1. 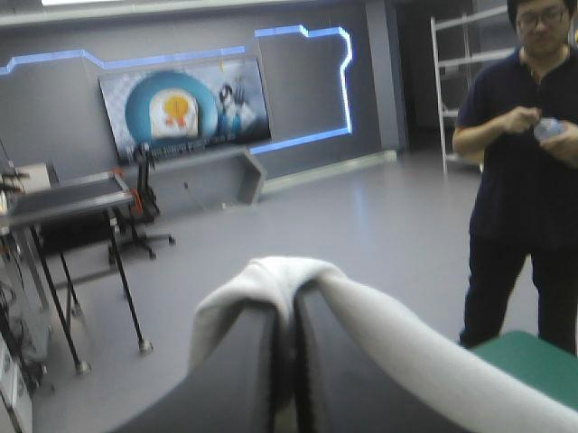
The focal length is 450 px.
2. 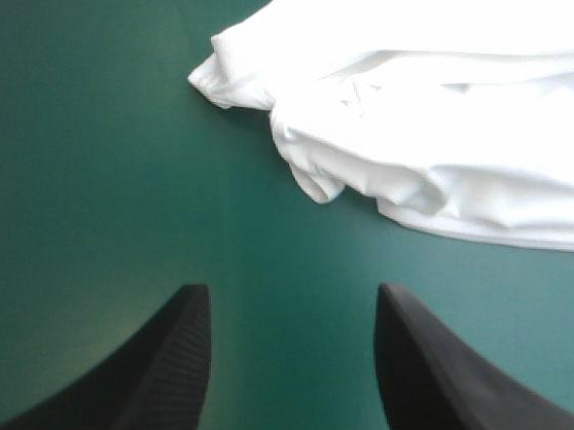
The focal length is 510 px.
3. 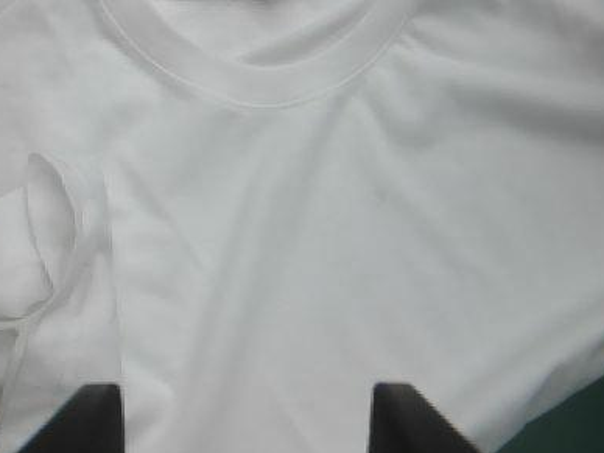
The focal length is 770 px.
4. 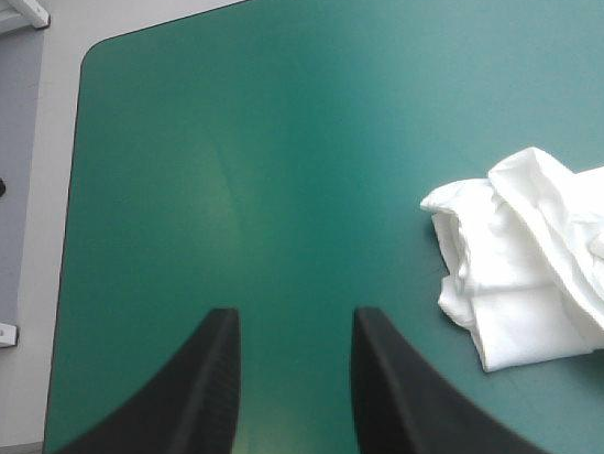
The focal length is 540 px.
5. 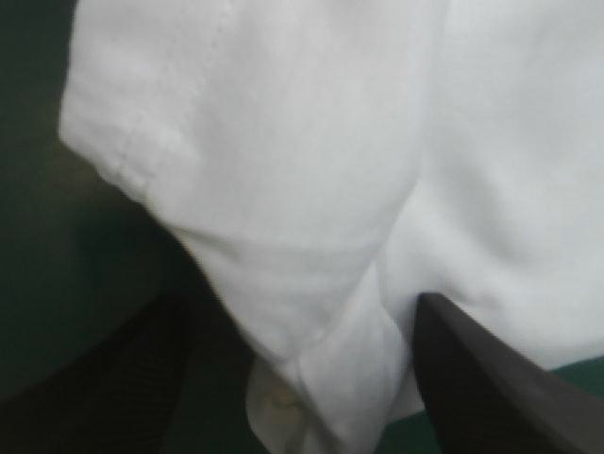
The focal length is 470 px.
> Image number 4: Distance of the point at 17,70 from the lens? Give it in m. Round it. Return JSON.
{"answer_m": 1.9}
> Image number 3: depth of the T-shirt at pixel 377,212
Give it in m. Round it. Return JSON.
{"answer_m": 0.4}
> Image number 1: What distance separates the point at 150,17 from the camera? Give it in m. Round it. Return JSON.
{"answer_m": 5.3}
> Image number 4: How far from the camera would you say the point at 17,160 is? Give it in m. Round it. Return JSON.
{"answer_m": 1.8}
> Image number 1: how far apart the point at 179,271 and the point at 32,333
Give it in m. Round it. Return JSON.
{"answer_m": 1.2}
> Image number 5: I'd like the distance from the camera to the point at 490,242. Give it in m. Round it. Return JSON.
{"answer_m": 0.1}
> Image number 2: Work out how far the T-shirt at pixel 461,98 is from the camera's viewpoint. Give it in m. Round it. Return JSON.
{"answer_m": 0.3}
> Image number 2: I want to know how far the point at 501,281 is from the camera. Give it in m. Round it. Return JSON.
{"answer_m": 0.3}
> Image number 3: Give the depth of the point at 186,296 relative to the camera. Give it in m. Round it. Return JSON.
{"answer_m": 0.4}
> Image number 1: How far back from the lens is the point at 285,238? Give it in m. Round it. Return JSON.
{"answer_m": 4.3}
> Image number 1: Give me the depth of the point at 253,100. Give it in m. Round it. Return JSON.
{"answer_m": 5.8}
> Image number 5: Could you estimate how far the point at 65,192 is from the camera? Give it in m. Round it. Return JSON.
{"answer_m": 0.1}
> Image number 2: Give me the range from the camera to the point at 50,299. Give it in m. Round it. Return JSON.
{"answer_m": 0.3}
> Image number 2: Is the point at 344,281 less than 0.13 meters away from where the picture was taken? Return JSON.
{"answer": false}
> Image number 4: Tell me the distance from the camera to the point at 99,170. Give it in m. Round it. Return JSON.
{"answer_m": 0.6}
